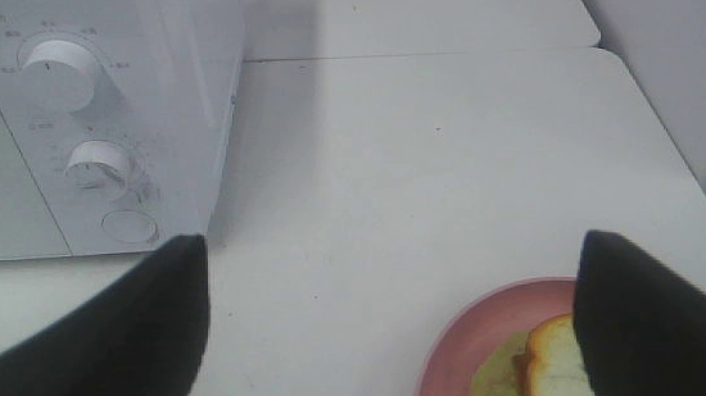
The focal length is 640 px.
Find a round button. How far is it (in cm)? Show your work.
Location: (126, 226)
Edge pixels: (103, 226), (155, 226)
Size in pixels = 155 - 103 = 52 px
Physical size ≈ 3.5 cm
Depth = focal length * physical size / size in pixels = 640 * 3.5 / 52 = 43.1 cm
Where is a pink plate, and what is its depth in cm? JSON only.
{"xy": [514, 309], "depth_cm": 42.3}
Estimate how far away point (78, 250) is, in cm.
45.7
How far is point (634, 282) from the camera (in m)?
0.097
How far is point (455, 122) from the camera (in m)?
0.598
